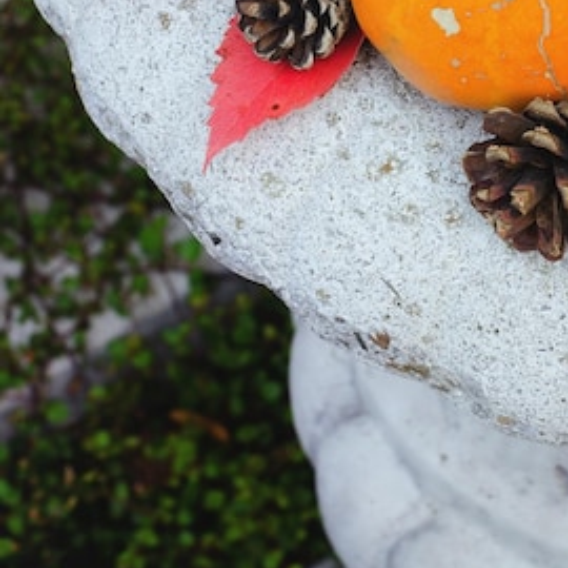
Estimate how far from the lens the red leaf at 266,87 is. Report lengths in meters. 0.738 metres or so.
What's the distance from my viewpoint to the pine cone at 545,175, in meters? Maybe 0.706 metres.
